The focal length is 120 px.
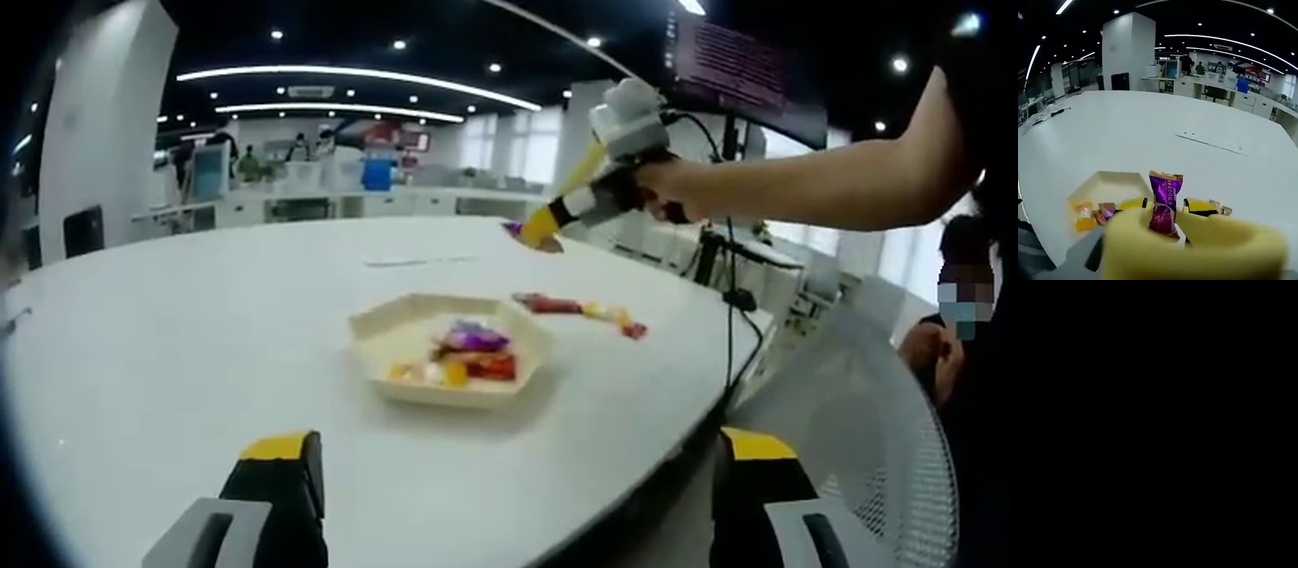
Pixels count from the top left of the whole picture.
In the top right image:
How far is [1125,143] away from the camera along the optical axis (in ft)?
1.409

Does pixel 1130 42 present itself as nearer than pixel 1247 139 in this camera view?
No

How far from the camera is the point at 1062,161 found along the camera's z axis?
34.2 centimetres

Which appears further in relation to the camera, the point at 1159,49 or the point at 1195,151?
the point at 1159,49

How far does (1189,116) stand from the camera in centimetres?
63.3

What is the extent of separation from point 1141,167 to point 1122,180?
75mm

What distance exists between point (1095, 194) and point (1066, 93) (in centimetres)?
717.4

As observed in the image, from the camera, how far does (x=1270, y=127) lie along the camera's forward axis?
0.577 metres

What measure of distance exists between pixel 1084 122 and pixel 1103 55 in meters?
2.959

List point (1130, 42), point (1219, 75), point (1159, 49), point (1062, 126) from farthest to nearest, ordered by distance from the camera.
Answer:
point (1159, 49)
point (1130, 42)
point (1219, 75)
point (1062, 126)

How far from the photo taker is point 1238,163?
33.4 centimetres

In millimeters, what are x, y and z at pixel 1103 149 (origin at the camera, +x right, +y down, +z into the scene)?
(-192, 31, 404)

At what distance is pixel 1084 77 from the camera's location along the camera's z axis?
498.8 cm

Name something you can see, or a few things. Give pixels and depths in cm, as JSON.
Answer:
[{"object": "large round white table", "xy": [1173, 134], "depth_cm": 47.6}]

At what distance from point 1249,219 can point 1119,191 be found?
0.314 m

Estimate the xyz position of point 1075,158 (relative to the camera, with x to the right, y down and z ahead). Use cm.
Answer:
(-29.0, 6.1, 35.9)

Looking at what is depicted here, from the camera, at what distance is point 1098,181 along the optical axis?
0.272m

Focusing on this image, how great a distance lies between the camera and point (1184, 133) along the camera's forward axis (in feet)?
1.581
